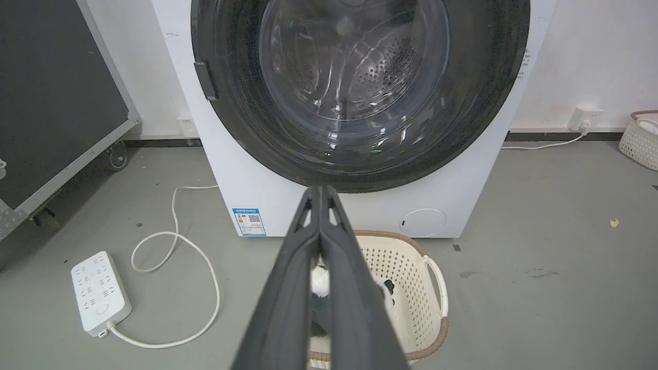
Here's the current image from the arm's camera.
Not the length, the width: how wide is the wall socket at pixel <586, 117>, in centimeters?
roughly 10.4 cm

farther from camera: the white power strip at pixel <104, 304> or the wall socket at pixel <586, 117>?
the wall socket

Please determine how far apart the white power strip at pixel <104, 304> and the wall socket at pixel <586, 117> are. [centimeters]
roughly 169.6 cm

